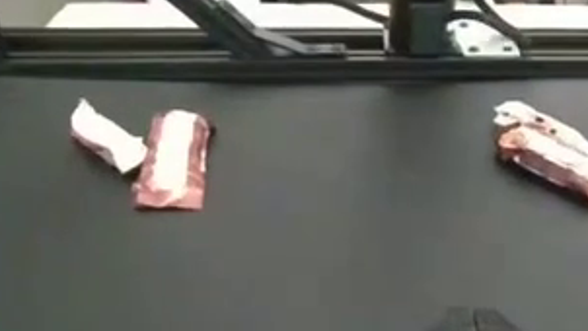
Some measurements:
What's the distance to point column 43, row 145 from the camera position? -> around 49 cm
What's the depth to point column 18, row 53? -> around 59 cm
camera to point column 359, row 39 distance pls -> around 59 cm
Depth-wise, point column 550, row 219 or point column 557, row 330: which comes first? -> point column 557, row 330
